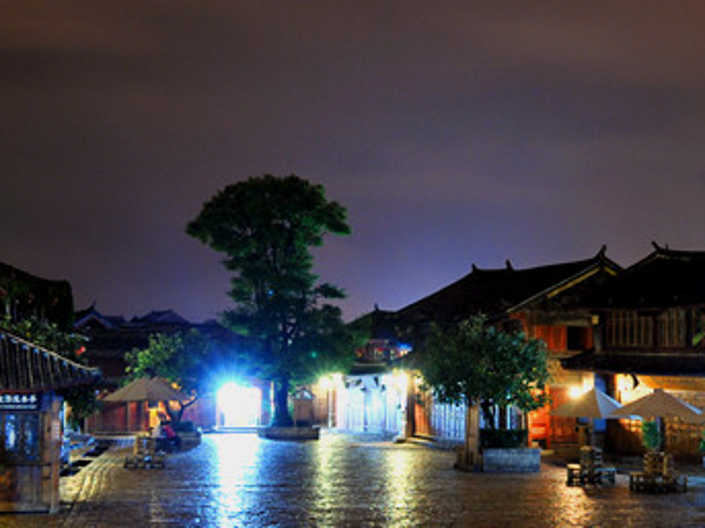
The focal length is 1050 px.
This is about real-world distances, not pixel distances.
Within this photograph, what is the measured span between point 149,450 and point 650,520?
1513 cm

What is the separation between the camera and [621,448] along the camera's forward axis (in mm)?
33784

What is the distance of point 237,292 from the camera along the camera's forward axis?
135 feet

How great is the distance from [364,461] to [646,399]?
960cm

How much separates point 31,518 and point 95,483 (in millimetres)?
6239

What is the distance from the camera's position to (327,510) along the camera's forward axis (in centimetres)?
2027

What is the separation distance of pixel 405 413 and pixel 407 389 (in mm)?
1056

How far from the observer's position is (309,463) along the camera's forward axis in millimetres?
30988

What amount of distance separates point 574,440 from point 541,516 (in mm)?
17886

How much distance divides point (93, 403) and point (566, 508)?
55.2ft

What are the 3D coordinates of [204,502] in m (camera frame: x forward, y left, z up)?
(21.50, 3.10, -5.00)

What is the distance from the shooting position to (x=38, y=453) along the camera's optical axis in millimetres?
19340

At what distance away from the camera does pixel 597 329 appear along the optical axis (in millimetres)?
36828

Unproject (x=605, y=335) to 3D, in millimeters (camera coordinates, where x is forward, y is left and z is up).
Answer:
(36318, -8683, -2533)

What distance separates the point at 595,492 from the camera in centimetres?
2402

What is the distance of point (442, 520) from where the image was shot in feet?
62.3

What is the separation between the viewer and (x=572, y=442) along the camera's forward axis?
37.1m

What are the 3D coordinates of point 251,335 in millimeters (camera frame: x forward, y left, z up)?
(40908, 3964, -2869)
